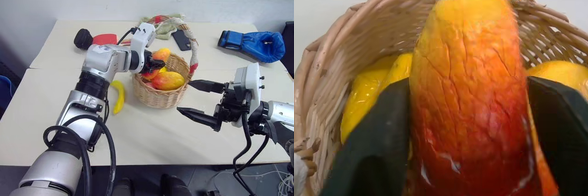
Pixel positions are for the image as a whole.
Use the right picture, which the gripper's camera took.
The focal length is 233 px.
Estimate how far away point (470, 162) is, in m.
0.071
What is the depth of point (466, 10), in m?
0.081
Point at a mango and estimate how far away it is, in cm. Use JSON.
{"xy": [471, 96], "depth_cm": 7.3}
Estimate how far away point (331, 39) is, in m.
0.120
